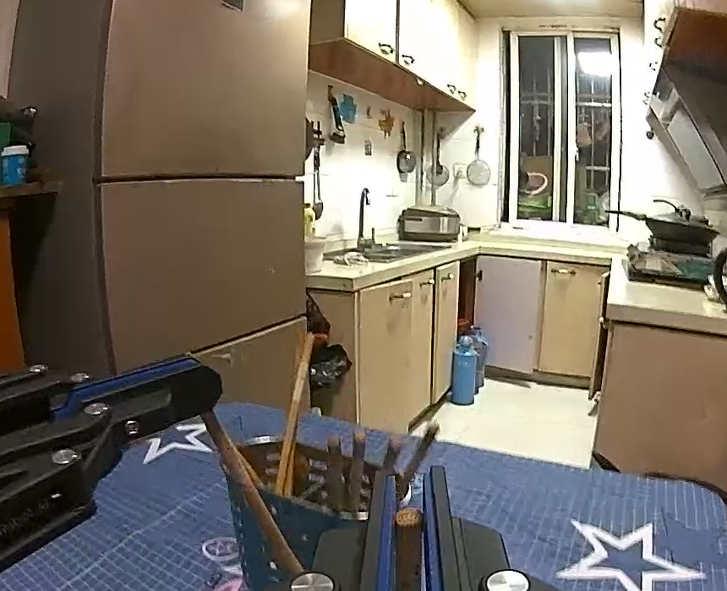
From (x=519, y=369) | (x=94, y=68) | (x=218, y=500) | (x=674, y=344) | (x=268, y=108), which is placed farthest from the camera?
(x=519, y=369)

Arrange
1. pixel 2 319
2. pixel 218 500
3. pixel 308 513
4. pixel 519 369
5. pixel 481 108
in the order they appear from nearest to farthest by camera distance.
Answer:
pixel 308 513 < pixel 218 500 < pixel 2 319 < pixel 519 369 < pixel 481 108

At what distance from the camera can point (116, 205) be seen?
831 millimetres

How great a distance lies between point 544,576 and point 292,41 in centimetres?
119.1

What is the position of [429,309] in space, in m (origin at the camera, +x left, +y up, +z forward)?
(-0.287, -0.062, 2.280)

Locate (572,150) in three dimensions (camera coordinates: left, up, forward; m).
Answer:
(-1.339, 0.970, 3.122)

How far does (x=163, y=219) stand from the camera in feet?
3.014

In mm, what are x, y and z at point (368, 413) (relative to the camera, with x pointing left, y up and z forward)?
(-15, -424, 1859)

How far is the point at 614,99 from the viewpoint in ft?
9.578

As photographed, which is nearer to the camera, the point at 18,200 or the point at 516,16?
the point at 18,200

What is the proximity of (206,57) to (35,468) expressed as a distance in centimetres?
100.9

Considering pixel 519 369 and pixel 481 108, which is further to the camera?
pixel 481 108

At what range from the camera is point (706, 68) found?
152.0cm

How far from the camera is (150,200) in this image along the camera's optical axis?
2.923 feet

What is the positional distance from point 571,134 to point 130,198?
2.985 metres

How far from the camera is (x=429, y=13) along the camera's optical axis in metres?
2.403

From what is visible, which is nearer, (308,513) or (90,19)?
(308,513)

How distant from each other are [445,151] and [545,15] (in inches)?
45.91

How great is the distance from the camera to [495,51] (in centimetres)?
310.7

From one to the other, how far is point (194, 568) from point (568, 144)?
3.322 metres

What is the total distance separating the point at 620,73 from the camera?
9.293ft

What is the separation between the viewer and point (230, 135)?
3.393ft

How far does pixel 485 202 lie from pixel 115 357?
284.0 centimetres
